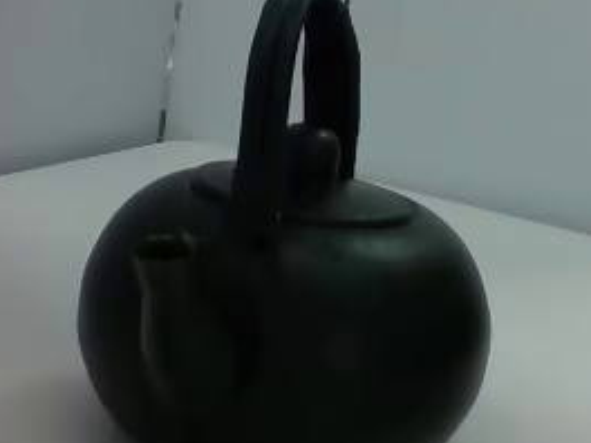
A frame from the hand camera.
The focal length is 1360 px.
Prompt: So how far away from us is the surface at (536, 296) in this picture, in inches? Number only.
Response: 27.3

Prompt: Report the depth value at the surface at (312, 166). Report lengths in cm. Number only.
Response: 42.5

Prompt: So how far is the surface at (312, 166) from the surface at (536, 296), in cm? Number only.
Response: 29.8

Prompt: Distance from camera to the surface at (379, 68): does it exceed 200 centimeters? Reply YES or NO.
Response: NO

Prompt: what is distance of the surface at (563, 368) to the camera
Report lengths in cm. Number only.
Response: 58.7

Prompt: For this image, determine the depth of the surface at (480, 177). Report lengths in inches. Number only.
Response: 34.6

